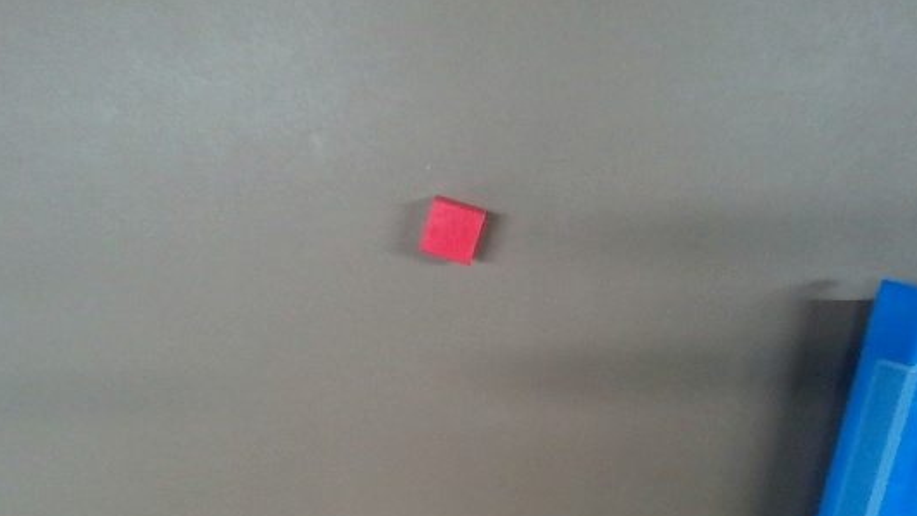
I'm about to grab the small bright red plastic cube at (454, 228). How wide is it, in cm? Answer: 3.5 cm.
